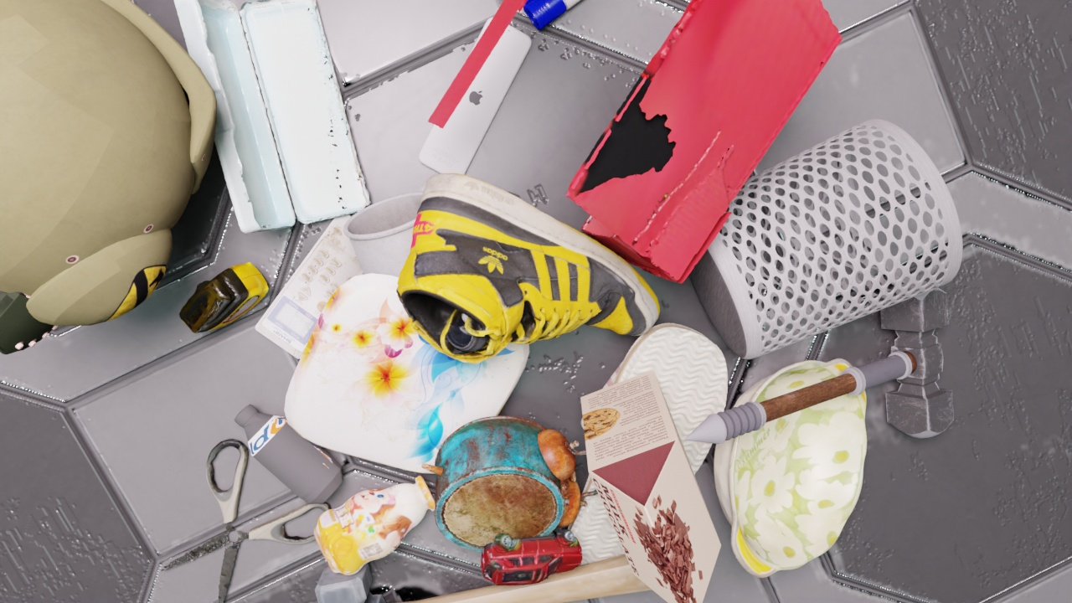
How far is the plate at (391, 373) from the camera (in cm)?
67.5
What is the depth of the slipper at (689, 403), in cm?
73.2
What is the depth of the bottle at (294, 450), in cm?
70.2
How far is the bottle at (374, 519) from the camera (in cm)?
71.1
